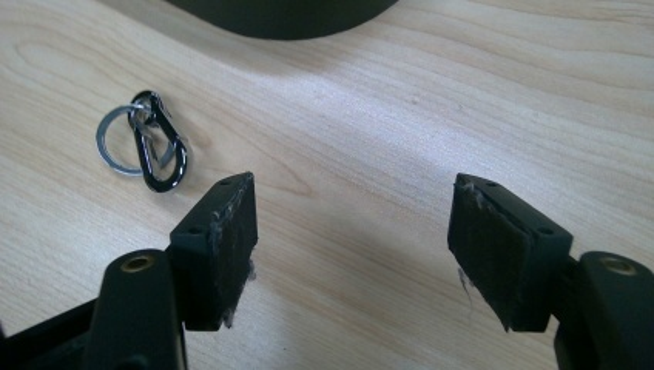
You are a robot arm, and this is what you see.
* **the spot at (53, 170) distance from lens:** 143 millimeters.
* **measured depth of the spot at (502, 236):** 77 millimeters.
* **the spot at (577, 102) distance to camera:** 145 millimeters.
* **the spot at (93, 241) depth estimate:** 137 millimeters.
* **the spot at (53, 170)–the spot at (93, 241) distance:** 37 millimeters.
